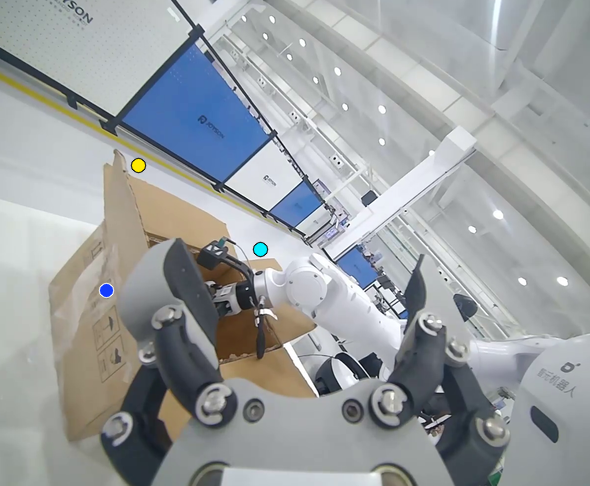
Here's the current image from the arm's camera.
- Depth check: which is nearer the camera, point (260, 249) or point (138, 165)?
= point (138, 165)
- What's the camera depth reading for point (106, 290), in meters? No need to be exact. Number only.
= 0.3
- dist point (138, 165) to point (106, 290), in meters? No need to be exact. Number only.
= 2.3
